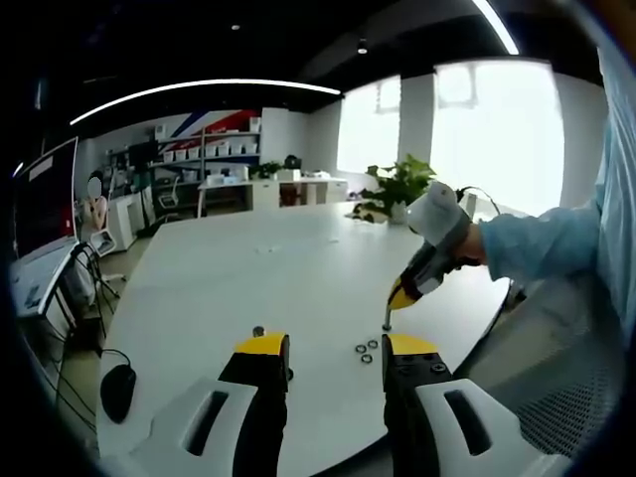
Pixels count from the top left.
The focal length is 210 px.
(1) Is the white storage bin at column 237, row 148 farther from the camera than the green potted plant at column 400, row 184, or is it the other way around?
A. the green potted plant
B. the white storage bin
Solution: B. the white storage bin
